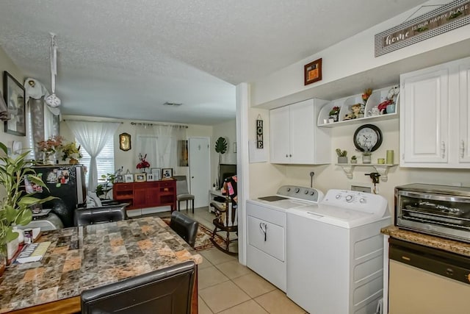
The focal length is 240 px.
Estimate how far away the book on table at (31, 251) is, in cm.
143.2
